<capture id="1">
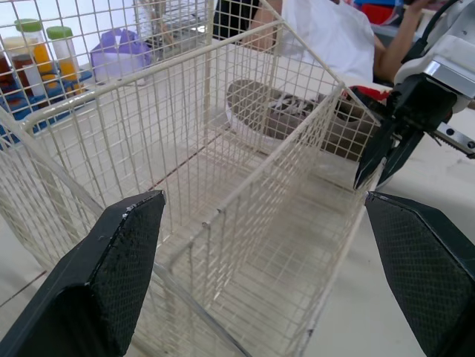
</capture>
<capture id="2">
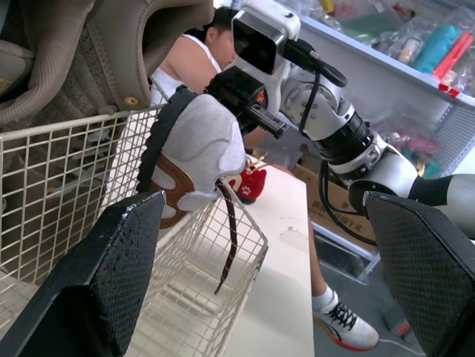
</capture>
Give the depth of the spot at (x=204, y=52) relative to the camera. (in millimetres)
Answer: 894 millimetres
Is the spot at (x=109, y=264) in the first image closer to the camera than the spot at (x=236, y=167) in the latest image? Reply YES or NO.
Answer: YES
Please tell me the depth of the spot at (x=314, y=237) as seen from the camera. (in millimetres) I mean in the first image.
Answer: 312 millimetres
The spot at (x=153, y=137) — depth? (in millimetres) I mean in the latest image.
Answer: 188 millimetres
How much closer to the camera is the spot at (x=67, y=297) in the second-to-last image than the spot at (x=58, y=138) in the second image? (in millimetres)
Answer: 109 millimetres
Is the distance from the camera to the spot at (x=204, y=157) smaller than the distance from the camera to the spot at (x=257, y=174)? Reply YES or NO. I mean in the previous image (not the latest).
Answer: NO
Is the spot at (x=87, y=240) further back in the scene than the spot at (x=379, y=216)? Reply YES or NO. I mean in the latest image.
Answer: NO
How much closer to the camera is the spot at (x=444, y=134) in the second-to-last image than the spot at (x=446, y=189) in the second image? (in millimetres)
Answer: 79 millimetres
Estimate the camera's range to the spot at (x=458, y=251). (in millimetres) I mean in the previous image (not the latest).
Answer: 60 millimetres
